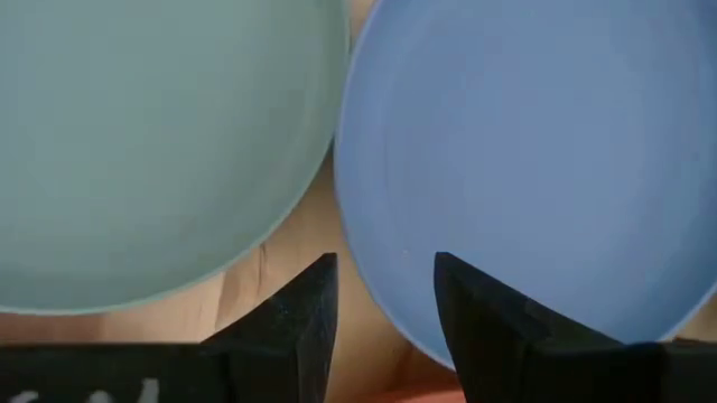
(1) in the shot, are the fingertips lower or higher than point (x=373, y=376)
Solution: higher
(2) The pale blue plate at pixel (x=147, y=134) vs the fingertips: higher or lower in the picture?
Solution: higher
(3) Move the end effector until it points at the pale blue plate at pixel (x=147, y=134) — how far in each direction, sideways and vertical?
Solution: 9.3 centimetres left / 3.1 centimetres up
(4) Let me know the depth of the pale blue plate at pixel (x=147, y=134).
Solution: 14.1 centimetres
